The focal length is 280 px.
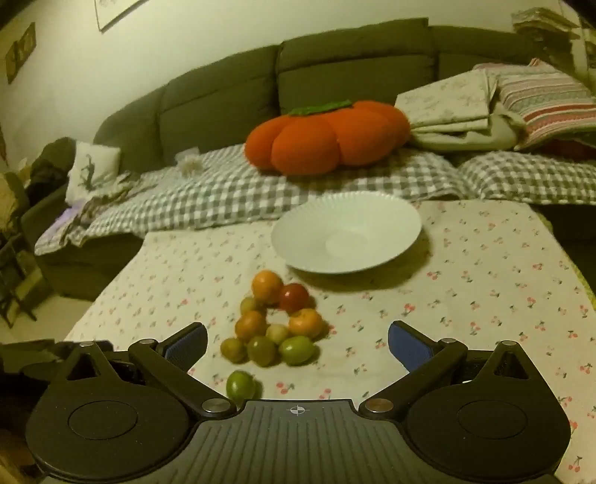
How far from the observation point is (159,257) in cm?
51.6

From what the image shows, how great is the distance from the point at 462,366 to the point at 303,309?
0.789ft

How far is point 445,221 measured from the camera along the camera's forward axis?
39.1 centimetres

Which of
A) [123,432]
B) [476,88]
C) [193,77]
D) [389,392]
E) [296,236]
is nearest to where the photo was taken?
[123,432]

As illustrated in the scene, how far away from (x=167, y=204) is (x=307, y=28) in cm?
95.3

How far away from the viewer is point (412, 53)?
0.694 m

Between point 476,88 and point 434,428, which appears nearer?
point 434,428

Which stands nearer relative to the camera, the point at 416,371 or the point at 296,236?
the point at 416,371

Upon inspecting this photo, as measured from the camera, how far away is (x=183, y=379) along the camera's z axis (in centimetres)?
6.7

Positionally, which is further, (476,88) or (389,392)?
(476,88)

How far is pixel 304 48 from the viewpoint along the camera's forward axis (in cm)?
82.9

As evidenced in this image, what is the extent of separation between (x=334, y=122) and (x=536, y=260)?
40.6 centimetres

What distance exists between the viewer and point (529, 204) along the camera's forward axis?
375mm

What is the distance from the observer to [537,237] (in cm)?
29.1

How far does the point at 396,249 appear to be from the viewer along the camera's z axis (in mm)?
322

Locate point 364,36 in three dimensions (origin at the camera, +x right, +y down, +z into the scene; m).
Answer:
(0.233, -0.783, 0.732)

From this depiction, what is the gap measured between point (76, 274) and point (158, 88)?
38.40 inches

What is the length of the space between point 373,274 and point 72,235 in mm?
969

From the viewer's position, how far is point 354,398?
21.3 centimetres

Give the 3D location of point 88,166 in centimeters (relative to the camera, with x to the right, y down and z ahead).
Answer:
(-107.1, -46.4, 105.6)

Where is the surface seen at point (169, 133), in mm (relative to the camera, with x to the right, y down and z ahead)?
(-576, -552, 1053)

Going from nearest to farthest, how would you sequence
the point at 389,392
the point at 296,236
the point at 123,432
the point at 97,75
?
the point at 123,432
the point at 389,392
the point at 296,236
the point at 97,75

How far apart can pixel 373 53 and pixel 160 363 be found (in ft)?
3.395
